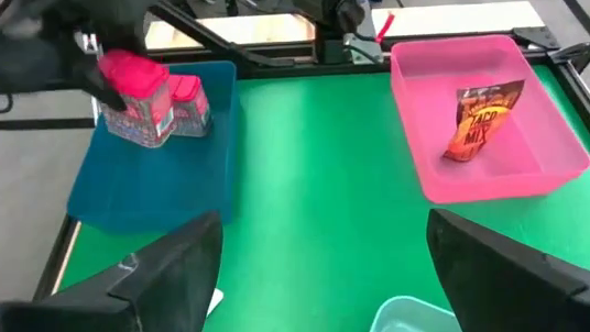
(1) From where this photo was taken, how far away is the point at (276,185)?
Solution: 19.5 inches
(2) Give the depth of the point at (421,195) relative to the camera.
Solution: 18.5 inches
(3) Give me the depth of the point at (46,279).
Solution: 17.1 inches
